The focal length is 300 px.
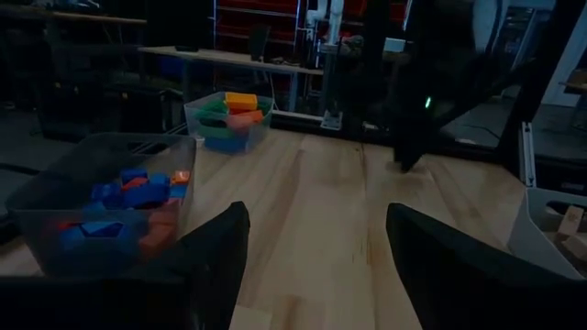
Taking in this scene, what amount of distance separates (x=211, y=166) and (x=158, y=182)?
15.2cm

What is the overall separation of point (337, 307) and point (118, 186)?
0.297 metres

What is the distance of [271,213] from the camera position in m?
0.415

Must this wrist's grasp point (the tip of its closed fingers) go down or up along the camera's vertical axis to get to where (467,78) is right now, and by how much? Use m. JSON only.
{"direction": "up", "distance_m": 0.141}

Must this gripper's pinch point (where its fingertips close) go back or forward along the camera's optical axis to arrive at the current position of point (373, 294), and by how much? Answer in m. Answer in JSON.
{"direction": "forward", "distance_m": 0.192}

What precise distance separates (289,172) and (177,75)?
342.3 centimetres

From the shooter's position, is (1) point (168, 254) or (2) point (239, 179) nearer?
(1) point (168, 254)

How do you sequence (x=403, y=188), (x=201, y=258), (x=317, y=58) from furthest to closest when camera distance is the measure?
(x=317, y=58)
(x=403, y=188)
(x=201, y=258)

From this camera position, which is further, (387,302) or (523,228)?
(523,228)

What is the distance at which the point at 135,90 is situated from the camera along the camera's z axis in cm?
231.8

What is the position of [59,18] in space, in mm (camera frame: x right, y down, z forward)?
(-2356, -1487, 2928)

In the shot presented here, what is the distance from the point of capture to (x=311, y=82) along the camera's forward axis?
3.215 metres

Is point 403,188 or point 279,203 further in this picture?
point 403,188

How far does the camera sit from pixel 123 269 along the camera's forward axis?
0.289 m

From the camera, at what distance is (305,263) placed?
1.091 ft

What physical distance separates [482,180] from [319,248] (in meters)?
0.438

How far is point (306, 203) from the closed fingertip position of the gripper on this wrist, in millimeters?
341

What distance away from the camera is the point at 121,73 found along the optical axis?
3210 mm

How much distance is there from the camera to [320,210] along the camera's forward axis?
0.436 metres

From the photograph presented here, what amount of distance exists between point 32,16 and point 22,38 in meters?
0.238

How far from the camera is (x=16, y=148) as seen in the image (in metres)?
2.303

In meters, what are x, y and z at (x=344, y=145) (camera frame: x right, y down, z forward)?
(0.116, -0.054, 0.707)

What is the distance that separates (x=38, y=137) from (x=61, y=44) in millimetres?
962

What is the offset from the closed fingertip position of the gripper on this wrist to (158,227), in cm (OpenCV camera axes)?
(-14.8, 4.1, 18.8)

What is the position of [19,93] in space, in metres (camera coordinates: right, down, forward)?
(-2.798, -0.760, 2.981)

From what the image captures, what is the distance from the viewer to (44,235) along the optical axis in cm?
25.9

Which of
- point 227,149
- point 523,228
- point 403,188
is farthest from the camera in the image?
point 227,149
